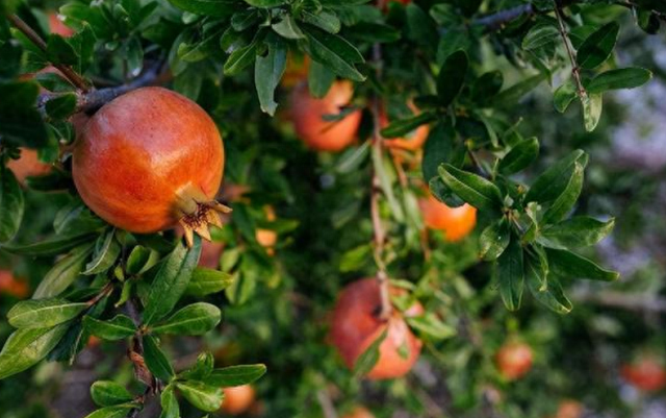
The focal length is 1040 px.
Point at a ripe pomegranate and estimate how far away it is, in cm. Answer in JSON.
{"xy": [151, 163], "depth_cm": 55.9}
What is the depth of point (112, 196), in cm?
56.4
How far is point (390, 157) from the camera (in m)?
0.831
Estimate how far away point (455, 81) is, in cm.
66.9
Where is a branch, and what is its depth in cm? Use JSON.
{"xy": [375, 202], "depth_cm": 83.7}
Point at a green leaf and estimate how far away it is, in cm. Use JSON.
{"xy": [171, 281], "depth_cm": 58.1}
